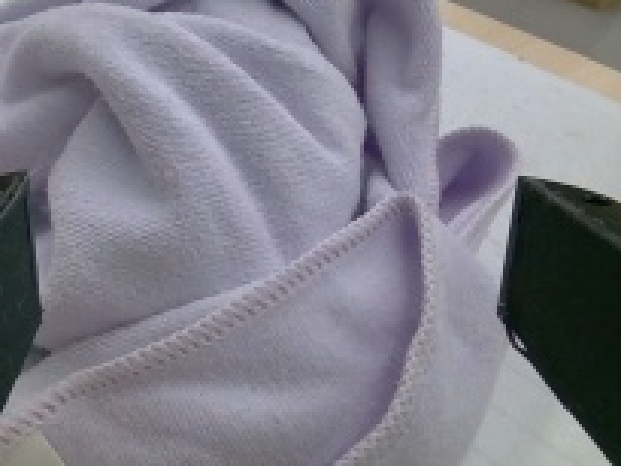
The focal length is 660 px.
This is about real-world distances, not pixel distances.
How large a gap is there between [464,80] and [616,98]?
4.97 inches

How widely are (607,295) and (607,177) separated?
0.971 feet

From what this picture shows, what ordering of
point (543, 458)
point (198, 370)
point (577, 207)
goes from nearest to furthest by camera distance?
point (577, 207), point (198, 370), point (543, 458)

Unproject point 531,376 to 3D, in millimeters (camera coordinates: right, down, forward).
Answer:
(73, 48, 241)

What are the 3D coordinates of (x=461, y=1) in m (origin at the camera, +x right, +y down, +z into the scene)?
(0.541, -0.847, 2.442)

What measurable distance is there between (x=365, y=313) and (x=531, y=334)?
4.7 cm

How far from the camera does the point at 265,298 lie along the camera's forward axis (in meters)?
0.128

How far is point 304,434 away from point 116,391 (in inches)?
1.59

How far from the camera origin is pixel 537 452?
8.62 inches

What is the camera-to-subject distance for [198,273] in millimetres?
142

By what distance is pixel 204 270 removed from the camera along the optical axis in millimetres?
143

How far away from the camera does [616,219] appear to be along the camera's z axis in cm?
9.1

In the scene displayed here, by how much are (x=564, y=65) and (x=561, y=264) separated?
0.446 metres

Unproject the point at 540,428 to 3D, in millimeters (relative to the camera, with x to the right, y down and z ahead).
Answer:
(71, 61, 226)

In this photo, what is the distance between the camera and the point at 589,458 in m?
0.223

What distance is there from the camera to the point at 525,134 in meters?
0.371

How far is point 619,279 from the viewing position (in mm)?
83

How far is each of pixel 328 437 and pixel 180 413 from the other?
32 mm

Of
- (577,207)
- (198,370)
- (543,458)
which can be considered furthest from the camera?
(543,458)

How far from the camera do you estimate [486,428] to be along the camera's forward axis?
8.68 inches

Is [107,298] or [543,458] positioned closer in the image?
[107,298]

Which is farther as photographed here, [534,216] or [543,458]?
[543,458]

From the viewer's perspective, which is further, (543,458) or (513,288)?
(543,458)
